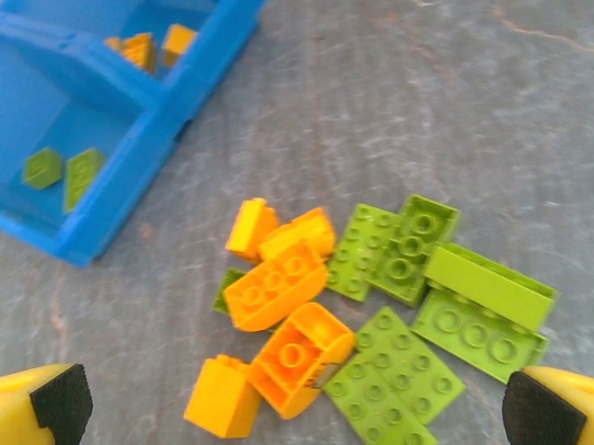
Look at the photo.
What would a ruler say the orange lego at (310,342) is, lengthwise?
6.3 cm or so.
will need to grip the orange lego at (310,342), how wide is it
About 3.8 cm across.
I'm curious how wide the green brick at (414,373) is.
Best guess: 3.2 cm.
